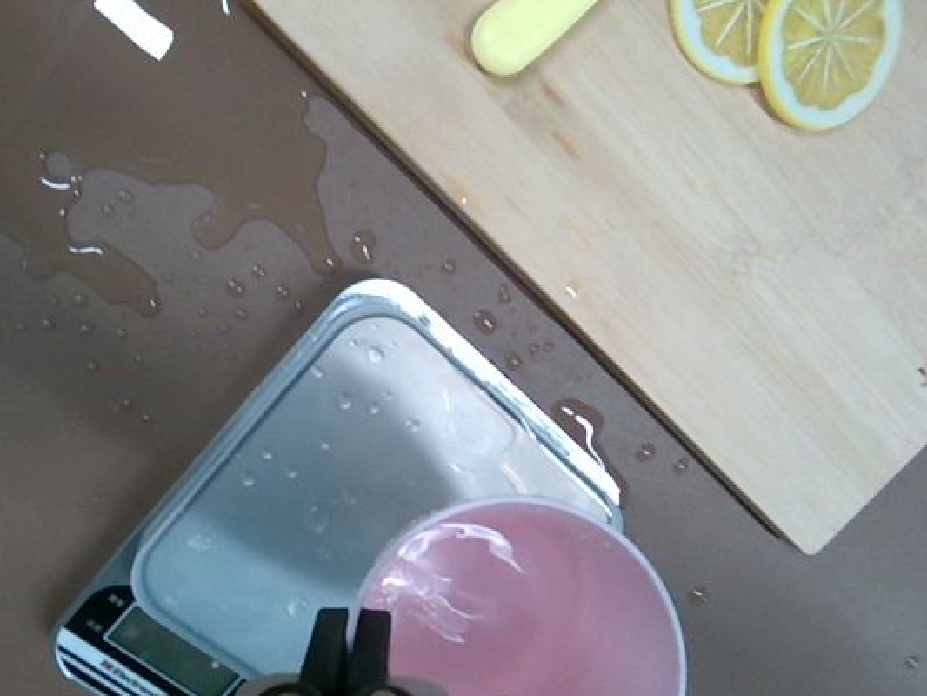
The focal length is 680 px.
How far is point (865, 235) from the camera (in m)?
0.267
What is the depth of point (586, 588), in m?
0.179
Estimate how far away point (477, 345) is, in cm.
27.3
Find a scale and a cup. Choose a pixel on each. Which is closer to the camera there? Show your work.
Scale: at (338, 482), depth ≈ 24.1 cm
Cup: at (529, 630), depth ≈ 19.7 cm
Compare the depths: 19.7 < 24.1
Closer to the camera: cup
